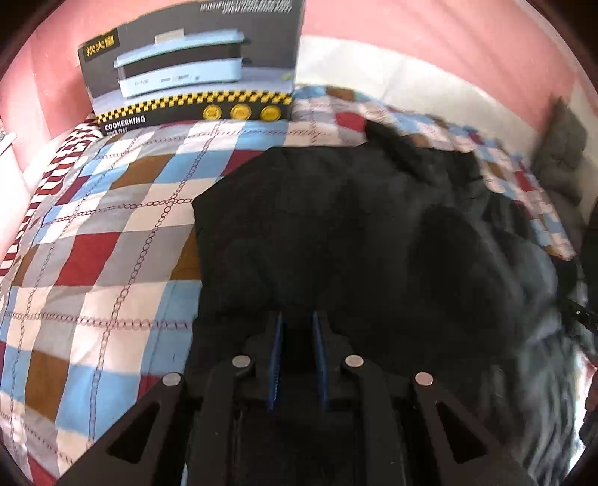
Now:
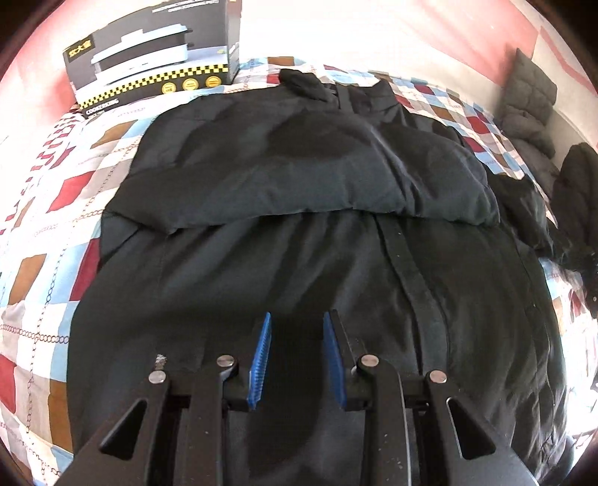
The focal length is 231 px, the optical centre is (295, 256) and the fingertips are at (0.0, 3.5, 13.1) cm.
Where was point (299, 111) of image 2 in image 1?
[407, 191]
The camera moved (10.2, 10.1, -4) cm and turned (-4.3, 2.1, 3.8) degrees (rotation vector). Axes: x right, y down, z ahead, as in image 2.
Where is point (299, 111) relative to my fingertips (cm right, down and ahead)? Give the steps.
Same point in image 1: (407, 191)
Lens distortion: too large to triangulate
Depth ≈ 24.6 cm
Right of the camera ≈ 0.5 cm
Down from the camera ≈ -18.1 cm
Offset = (right, down, depth) − fingertips = (0.5, -18.1, 24.6) − (0.0, 3.5, 13.1) = (0.5, -21.6, 11.5) cm
Between the fingers? no
